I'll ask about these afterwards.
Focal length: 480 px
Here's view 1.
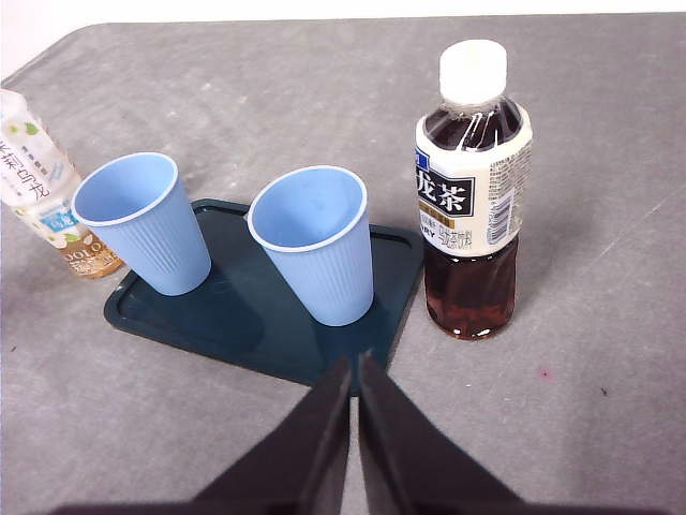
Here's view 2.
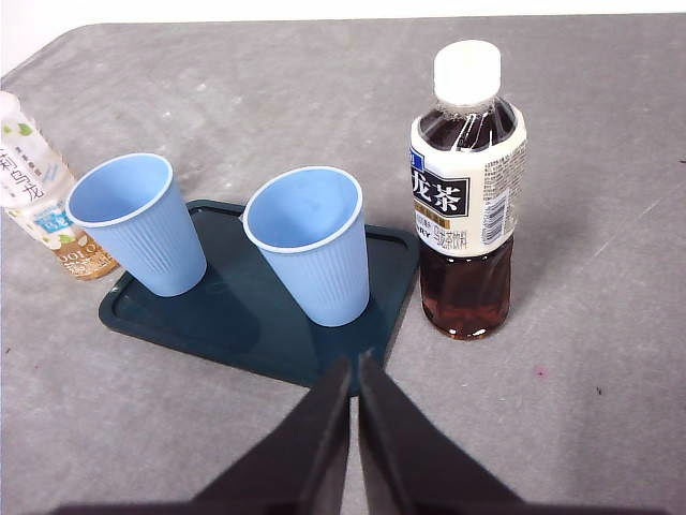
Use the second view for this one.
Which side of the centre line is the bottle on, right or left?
right
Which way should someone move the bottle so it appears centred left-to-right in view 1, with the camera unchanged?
left
